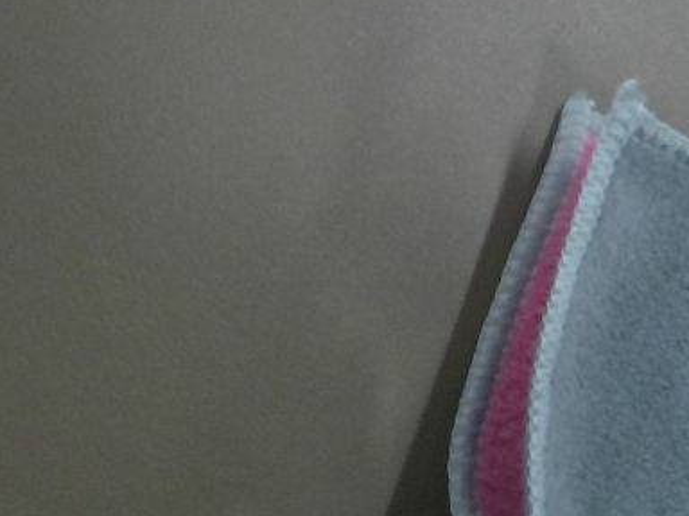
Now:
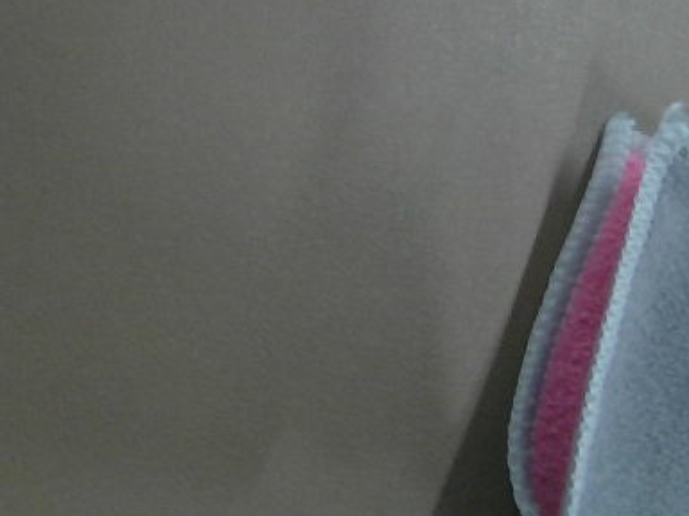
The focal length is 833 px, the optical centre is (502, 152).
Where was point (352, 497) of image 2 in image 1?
[253, 497]
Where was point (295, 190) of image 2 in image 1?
[189, 160]
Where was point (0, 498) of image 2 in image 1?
out of view
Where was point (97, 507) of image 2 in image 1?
out of view
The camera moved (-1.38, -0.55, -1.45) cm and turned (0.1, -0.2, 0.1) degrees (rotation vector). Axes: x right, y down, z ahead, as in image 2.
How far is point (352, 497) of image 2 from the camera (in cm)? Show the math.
Match in image 1: (253, 497)
Lens distortion: small
With the camera's turn undone = (253, 497) rotated by (-0.1, 0.2, -0.1) degrees = (257, 499)
Disparity in x = 257 − 352 = -95 px
Pixels from centre = 257 − 502 = -245 px
Depth = (focal length × move right − pixels from centre × move ahead) / disparity = (833 × (-1.38) − (-245) × (-1.45)) / (-95) = (-1149.54 − 355.25) / (-95) = -1504.79 / (-95) = 15.8 cm
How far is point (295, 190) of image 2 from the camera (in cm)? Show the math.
Match in image 1: (189, 160)
Lens distortion: small
With the camera's turn undone = (189, 160) rotated by (-0.1, 0.2, -0.1) degrees = (192, 162)
Disparity in x = 192 − 295 = -103 px
Pixels from centre = 192 − 502 = -310 px
Depth = (focal length × move right − pixels from centre × move ahead) / disparity = (833 × (-1.38) − (-310) × (-1.45)) / (-103) = (-1149.54 − 449.5) / (-103) = -1599.04 / (-103) = 15.5 cm
